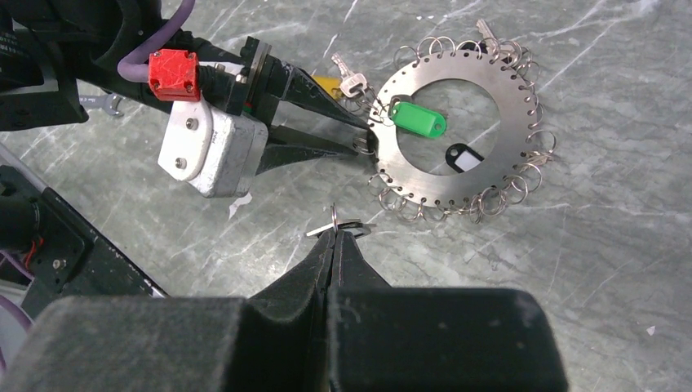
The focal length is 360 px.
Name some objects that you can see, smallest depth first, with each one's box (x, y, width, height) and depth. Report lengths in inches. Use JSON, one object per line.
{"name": "black key tag", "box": [446, 143, 38, 30], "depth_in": 11.7}
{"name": "silver key", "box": [476, 19, 37, 41], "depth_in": 12.0}
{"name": "green key tag", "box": [391, 102, 55, 36], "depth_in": 12.1}

